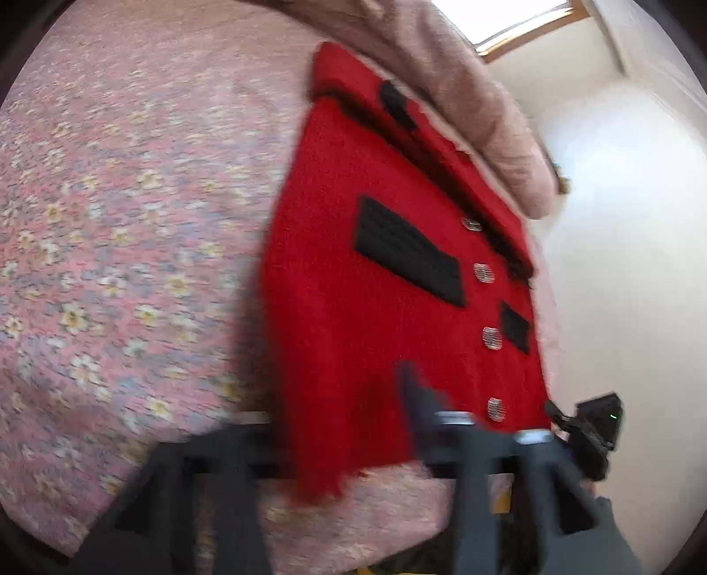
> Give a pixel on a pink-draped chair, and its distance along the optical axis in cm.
I can't spot any pink-draped chair.
> Distance from camera to the small red knitted cardigan at column 380, row 282: does it exceed 40 centimetres? Yes or no?
no
> What is the distance between the camera and the point at column 187, row 314? Roughly is fine.
It's 10 centimetres away.
